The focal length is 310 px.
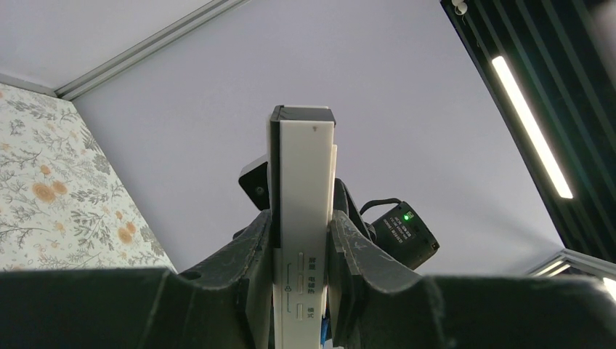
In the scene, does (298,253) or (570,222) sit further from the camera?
(570,222)

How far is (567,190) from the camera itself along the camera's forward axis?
2.149 m

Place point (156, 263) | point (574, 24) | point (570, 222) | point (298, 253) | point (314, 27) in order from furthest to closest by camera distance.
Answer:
point (570, 222) → point (574, 24) → point (314, 27) → point (156, 263) → point (298, 253)

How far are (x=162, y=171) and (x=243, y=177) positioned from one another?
2.056 ft

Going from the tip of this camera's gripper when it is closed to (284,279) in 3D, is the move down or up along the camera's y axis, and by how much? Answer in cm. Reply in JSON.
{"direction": "down", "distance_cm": 2.3}

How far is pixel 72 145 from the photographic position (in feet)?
2.230

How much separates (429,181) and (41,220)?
82.7cm

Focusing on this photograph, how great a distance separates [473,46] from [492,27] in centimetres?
26.2

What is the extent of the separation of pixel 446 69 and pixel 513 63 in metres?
1.735

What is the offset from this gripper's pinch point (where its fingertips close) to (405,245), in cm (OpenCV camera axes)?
(9.0, 4.3, 13.5)

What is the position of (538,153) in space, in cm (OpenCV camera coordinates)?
(163.2, -17.6, 220.1)

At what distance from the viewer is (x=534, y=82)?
2.014 meters

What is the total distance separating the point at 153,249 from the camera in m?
0.753

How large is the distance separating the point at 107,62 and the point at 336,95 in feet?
1.901

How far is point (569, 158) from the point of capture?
6.731 ft

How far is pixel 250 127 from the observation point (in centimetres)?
81.3

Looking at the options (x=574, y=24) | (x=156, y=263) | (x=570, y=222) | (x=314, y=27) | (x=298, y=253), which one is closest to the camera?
(x=298, y=253)

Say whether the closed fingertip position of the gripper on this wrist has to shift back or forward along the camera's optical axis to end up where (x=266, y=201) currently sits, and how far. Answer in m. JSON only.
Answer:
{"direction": "forward", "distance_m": 0.133}

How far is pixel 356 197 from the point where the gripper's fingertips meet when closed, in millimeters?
689

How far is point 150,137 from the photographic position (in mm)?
805

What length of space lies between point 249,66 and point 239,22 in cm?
11.3

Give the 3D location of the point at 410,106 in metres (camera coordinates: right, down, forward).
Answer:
(0.266, -0.187, 0.817)

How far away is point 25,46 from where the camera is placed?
58.9 cm

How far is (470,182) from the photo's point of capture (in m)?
0.834

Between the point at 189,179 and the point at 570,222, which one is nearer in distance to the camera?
the point at 189,179

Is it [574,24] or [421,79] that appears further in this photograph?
[574,24]

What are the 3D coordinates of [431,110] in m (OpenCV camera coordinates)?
(0.320, -0.176, 0.819)
